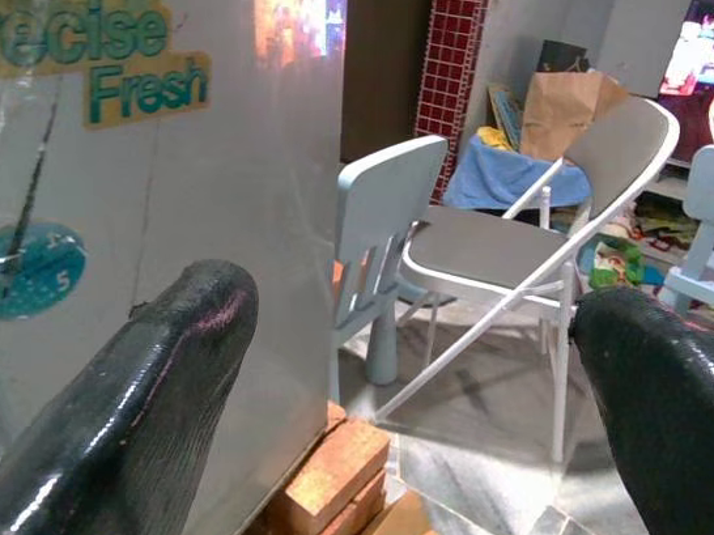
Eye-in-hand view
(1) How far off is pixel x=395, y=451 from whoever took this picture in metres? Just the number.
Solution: 1.05
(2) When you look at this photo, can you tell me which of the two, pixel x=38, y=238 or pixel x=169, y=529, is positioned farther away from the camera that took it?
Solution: pixel x=38, y=238
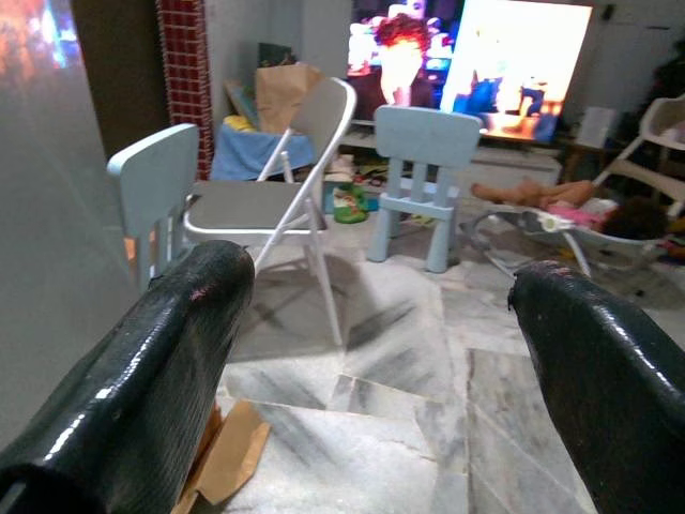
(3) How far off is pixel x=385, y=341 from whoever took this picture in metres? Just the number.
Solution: 1.28
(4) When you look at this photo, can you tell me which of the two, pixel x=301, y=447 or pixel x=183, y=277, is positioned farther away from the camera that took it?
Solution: pixel x=301, y=447
